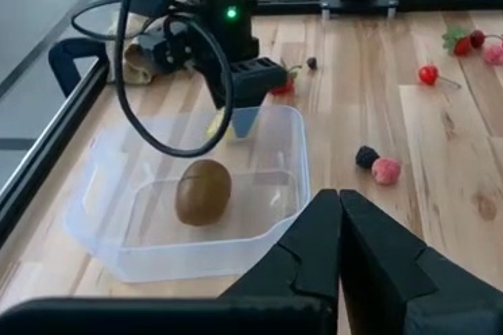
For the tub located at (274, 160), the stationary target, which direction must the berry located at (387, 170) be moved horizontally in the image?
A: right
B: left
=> B: left
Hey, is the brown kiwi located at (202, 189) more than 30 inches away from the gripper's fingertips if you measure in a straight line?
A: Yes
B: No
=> B: No
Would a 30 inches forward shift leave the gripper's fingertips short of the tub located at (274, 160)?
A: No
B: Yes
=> A: No
